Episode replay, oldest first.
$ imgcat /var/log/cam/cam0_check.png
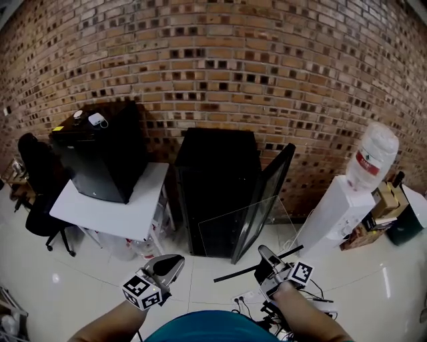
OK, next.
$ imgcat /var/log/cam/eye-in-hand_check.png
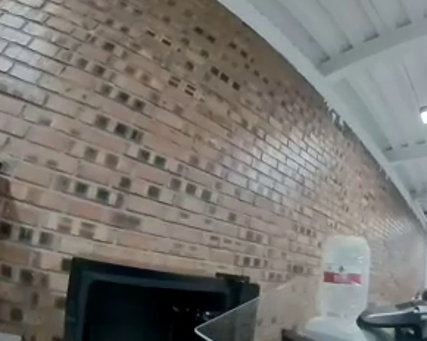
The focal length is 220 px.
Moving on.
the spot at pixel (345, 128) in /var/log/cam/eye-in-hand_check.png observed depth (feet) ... 6
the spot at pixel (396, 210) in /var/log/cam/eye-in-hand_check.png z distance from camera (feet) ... 7
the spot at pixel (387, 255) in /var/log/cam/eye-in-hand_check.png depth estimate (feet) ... 6
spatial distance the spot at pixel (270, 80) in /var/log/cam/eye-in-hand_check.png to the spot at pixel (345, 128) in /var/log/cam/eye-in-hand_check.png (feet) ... 3
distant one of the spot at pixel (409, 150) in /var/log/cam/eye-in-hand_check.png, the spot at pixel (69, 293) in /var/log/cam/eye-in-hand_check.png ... spot at pixel (409, 150) in /var/log/cam/eye-in-hand_check.png
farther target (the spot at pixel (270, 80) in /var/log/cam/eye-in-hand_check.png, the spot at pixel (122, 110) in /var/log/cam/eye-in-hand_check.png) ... spot at pixel (270, 80) in /var/log/cam/eye-in-hand_check.png
